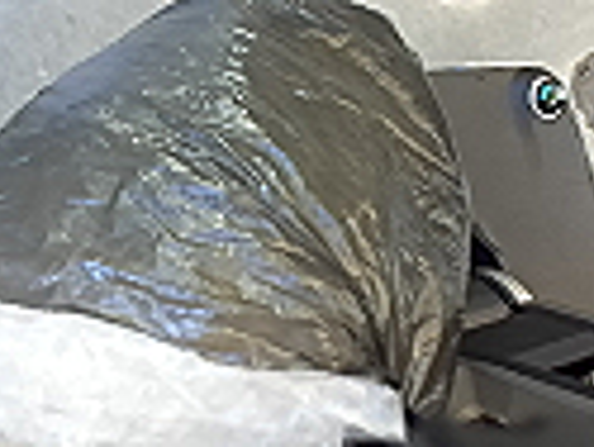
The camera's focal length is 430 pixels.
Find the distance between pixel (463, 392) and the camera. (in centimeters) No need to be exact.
Pixel (463, 392) sits about 26cm away.
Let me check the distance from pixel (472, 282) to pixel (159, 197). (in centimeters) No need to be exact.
My estimate is 31cm.
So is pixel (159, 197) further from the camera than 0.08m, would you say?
Yes.
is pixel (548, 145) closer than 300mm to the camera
No.
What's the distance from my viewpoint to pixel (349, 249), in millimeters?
Close to 123mm.
